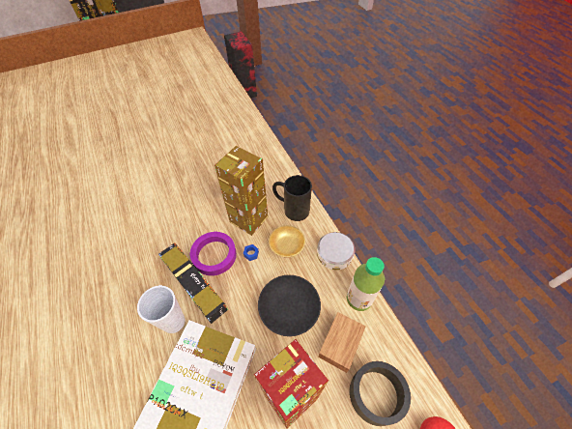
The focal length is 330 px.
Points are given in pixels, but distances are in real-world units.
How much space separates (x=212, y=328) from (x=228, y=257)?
16.1 cm

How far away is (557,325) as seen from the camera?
50.97 inches

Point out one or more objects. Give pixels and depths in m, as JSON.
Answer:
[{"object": "mug", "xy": [296, 203], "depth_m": 0.767}, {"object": "box", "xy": [291, 383], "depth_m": 0.421}, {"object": "bowl", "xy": [287, 241], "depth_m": 0.791}]

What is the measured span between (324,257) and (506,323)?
1.019m

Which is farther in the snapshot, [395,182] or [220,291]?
[395,182]

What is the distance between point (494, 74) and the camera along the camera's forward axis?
89.32 inches

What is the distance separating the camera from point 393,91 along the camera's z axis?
2.175 meters

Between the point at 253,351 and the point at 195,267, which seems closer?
the point at 253,351

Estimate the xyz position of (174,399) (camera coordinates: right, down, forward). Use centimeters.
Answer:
(-19.9, 32.9, 58.2)

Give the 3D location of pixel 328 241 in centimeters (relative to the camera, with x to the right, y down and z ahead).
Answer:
(9.7, 6.1, 75.5)

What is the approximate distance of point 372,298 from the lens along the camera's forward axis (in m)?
0.638

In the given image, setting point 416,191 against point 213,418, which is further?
point 416,191

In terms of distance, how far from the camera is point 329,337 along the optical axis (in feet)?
2.070

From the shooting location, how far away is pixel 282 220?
830 millimetres

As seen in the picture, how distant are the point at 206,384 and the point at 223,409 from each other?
5.3 cm

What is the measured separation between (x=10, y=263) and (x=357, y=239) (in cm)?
124.7

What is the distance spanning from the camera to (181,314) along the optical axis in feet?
2.132

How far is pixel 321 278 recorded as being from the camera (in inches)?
29.09
